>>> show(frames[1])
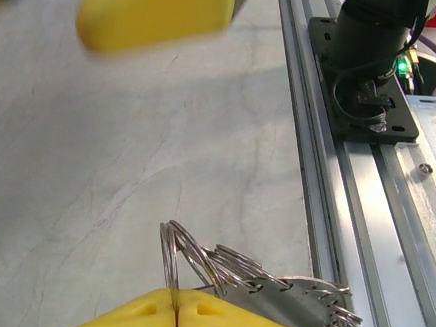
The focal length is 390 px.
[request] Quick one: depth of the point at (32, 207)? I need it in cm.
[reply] About 27 centimetres
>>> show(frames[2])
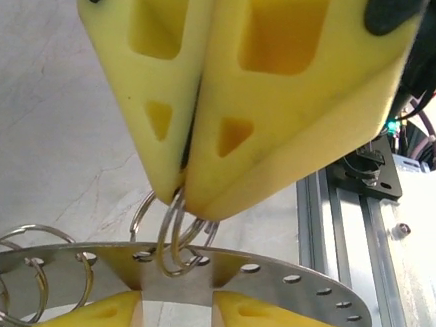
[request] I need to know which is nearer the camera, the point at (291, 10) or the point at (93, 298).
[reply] The point at (291, 10)
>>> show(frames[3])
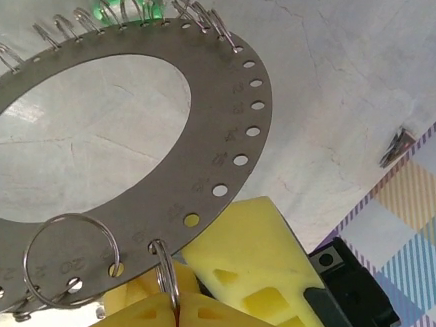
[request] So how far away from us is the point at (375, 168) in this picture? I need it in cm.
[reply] About 60 centimetres
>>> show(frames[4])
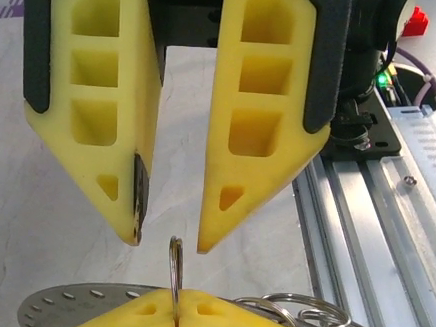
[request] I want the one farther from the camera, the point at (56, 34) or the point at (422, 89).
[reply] The point at (422, 89)
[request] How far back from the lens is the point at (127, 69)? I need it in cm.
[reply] About 8 centimetres
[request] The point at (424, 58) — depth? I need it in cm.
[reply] About 48 centimetres
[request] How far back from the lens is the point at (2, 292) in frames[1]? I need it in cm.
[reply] About 23 centimetres
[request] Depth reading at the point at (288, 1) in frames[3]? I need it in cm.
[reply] About 29 centimetres
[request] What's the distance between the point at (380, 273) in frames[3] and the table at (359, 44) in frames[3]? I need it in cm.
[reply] About 44 centimetres
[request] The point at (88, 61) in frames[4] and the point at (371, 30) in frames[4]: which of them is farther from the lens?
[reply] The point at (371, 30) in frames[4]
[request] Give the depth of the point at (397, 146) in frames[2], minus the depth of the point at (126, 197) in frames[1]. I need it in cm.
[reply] 17 centimetres
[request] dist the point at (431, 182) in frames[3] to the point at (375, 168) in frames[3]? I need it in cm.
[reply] About 14 centimetres
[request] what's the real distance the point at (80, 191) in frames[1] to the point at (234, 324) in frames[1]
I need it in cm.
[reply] About 23 centimetres
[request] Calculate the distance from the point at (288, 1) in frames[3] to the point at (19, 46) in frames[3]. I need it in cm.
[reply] About 19 centimetres
